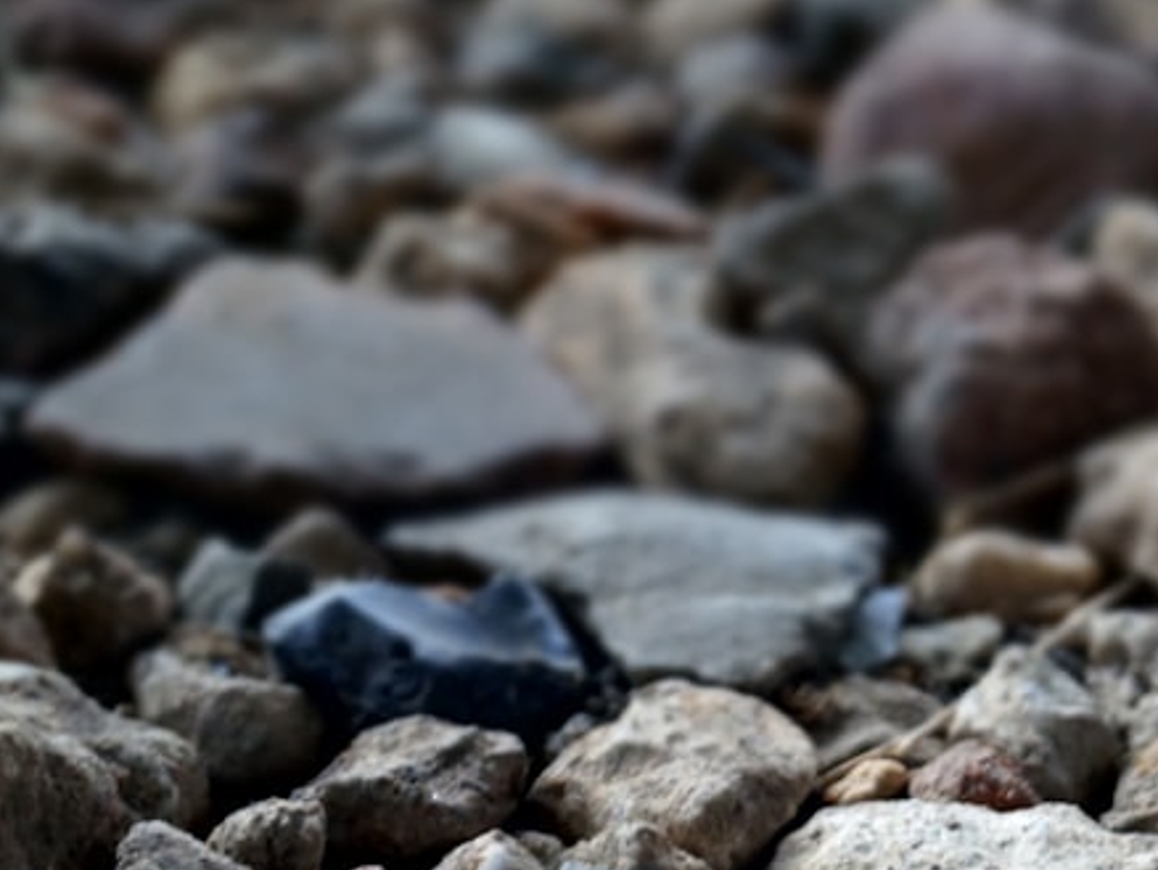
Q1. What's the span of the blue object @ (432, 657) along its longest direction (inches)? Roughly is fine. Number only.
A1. 1

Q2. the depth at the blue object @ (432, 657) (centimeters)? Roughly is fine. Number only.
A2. 40

